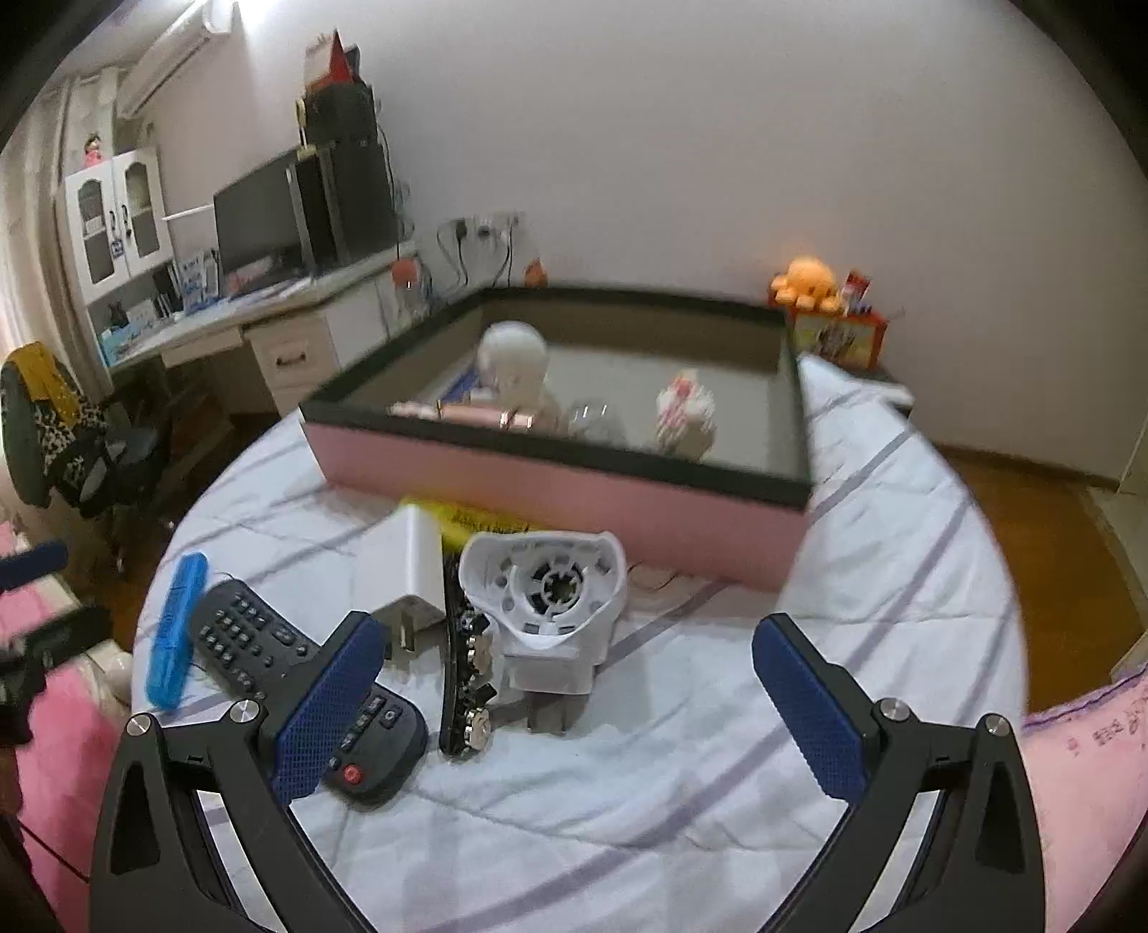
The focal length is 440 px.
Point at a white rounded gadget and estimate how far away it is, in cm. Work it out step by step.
Position in the image: (552, 591)
Edges: (483, 613), (620, 613)
Size in the image = 620 − 483 = 137 px
Physical size ≈ 4.6 cm
Distance = focal length × physical size / size in the image = 440 × 4.6 / 137 = 14.8 cm
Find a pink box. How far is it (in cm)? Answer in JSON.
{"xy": [727, 516], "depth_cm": 16.3}
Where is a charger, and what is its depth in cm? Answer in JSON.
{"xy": [400, 552], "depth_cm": 17.3}
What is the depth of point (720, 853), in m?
0.096
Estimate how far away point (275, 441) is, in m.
0.311
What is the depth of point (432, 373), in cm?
35.1
